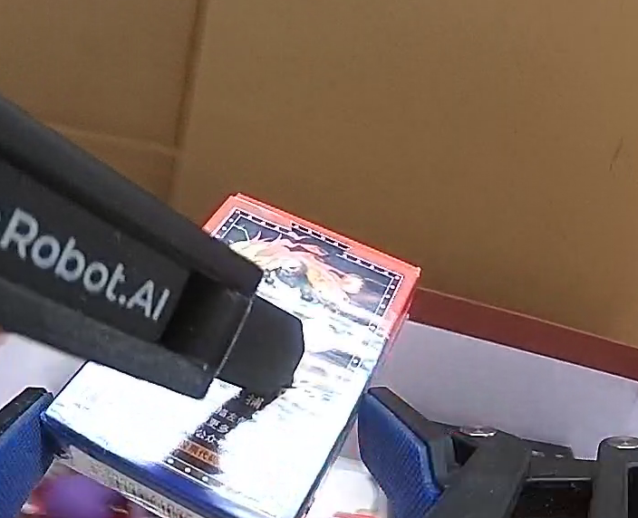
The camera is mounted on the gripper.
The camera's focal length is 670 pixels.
how far is pixel x=503, y=23 from pixel x=77, y=498 in real life
(in millimeters) Approx. 272 millimetres.
Please give distance of pixel x=565, y=207 from pixel x=505, y=245. (in millimeters) Approx. 36 millimetres.
Which is at less depth: pixel x=77, y=498 or pixel x=503, y=23? Pixel x=77, y=498.
camera distance: pixel x=430, y=231 less than pixel x=5, y=377? No.
What's the distance to pixel x=325, y=167 from the camera position (millimeters)? Approx. 326 millimetres.
How far does the camera sit from pixel x=505, y=245 (millimeters)? Approx. 332 millimetres.
